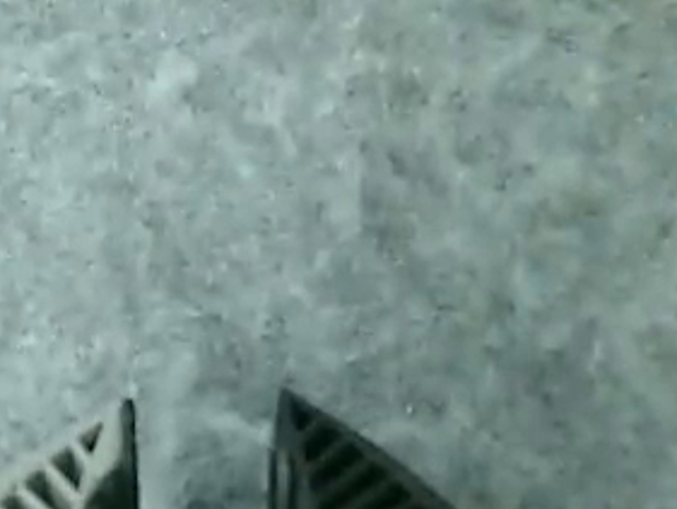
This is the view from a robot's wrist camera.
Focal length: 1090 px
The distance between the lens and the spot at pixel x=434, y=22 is 15 cm.
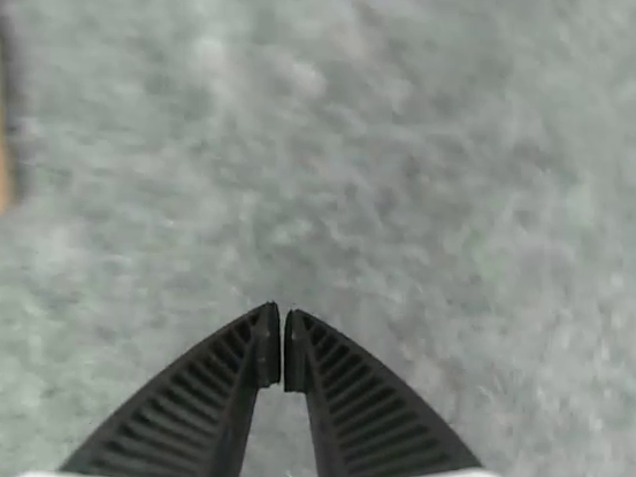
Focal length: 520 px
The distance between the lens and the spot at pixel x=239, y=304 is 14 cm.
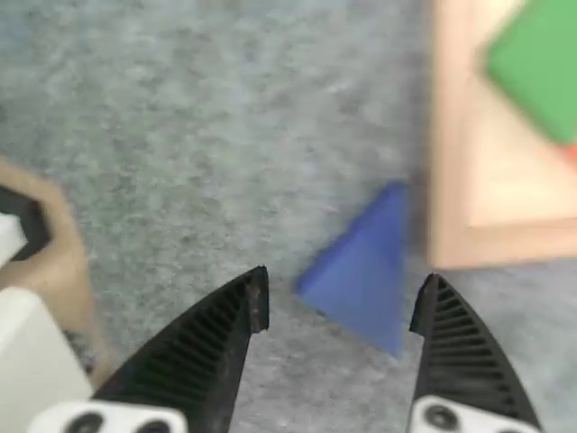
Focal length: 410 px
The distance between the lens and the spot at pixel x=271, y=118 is 12 cm.
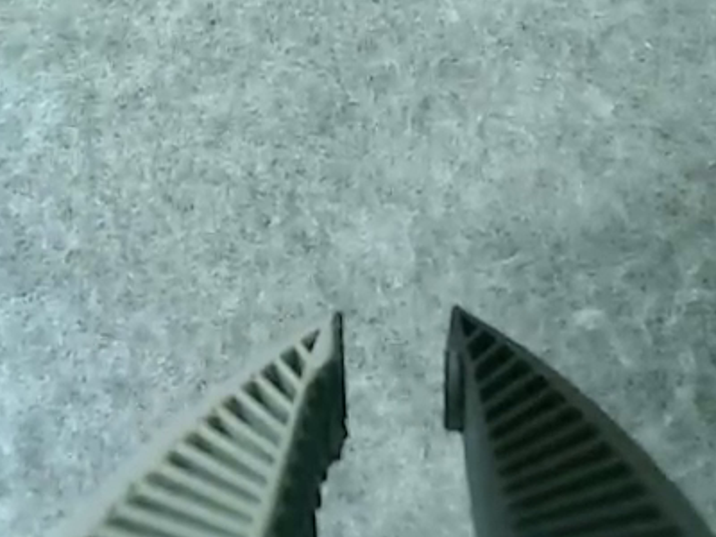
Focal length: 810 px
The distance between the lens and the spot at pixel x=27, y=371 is 21 cm.
